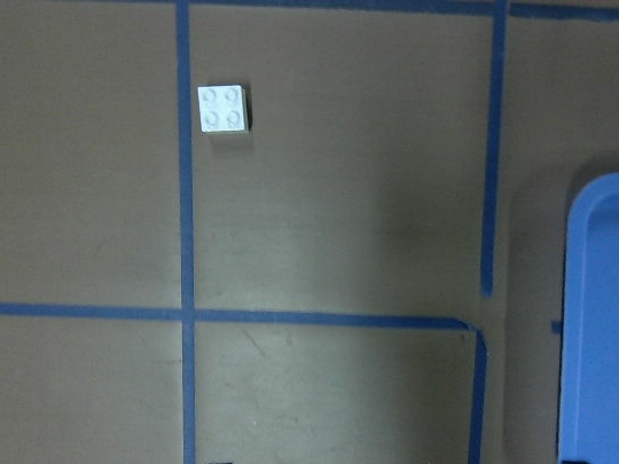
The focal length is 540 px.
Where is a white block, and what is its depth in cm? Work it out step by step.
Location: (221, 102)
Edges: (221, 86), (224, 130)
Apparent size = √((224 - 221)² + (130 - 86)²) = 44 px
Actual size ≈ 3.2 cm
Depth = focal length × actual size / apparent size = 540 × 3.2 / 44 = 39.3 cm
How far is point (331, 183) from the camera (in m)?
0.411
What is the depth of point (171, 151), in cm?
40.4
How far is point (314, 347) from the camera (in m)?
0.434
